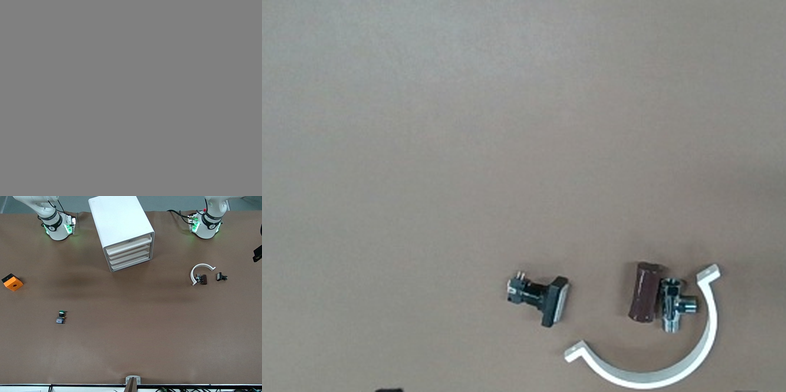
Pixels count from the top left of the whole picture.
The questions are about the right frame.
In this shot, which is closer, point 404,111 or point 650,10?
point 650,10

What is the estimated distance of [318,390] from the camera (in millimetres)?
707

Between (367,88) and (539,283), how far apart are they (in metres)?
0.281

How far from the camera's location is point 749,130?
22.06 inches

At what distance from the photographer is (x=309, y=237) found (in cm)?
67.0

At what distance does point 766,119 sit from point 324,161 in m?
0.481

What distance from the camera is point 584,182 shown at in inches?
23.72

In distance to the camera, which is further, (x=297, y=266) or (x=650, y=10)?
(x=297, y=266)

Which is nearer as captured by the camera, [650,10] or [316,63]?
[650,10]

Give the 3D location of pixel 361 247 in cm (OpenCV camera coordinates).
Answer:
(-18.1, 5.9, 66.1)

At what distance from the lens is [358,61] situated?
621mm

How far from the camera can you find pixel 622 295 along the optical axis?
2.027 ft

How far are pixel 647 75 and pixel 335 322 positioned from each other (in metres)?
0.457

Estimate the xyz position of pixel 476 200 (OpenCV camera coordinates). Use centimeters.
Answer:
(-5.0, 0.5, 62.7)

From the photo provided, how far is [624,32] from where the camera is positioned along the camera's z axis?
1.856ft

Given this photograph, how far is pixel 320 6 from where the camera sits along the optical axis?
24.30 inches

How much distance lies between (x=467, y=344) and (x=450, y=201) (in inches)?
6.68
